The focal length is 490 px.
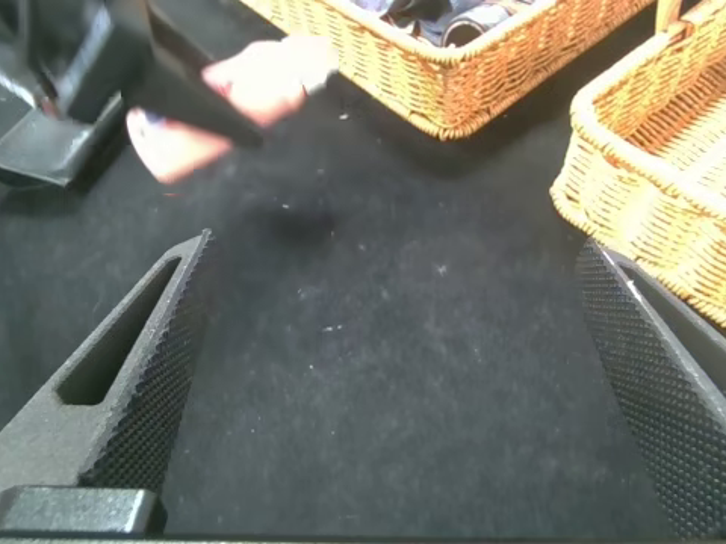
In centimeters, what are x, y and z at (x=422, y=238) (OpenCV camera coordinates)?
(3.7, -2.1, 30.5)

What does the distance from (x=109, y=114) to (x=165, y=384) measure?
14.24 inches

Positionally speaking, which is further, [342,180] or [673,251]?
[342,180]

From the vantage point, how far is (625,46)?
370 mm

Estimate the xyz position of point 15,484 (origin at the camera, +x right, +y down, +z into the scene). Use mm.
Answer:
(-46, 28, 64)

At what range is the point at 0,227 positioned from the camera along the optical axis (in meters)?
0.37

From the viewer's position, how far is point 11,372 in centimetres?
29.8

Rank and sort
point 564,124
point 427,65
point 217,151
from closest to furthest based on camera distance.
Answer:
point 217,151
point 427,65
point 564,124

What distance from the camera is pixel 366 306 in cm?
28.5

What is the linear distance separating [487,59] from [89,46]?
0.729 feet

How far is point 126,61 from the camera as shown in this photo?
0.19m

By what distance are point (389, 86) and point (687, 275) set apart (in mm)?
228

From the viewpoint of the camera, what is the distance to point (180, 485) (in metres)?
0.25

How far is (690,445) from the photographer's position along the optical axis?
0.264 feet

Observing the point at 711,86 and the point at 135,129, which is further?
the point at 711,86

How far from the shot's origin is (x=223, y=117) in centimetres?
23.7

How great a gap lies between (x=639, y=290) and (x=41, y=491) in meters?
0.11

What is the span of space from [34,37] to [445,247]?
0.22m

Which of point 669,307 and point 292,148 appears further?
point 292,148

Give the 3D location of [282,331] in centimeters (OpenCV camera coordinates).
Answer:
(-4.7, 3.5, 28.4)

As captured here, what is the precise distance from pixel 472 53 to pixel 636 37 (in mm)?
172

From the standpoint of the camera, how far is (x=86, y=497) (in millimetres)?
62

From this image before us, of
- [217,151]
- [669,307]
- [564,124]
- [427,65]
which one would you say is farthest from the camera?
[564,124]
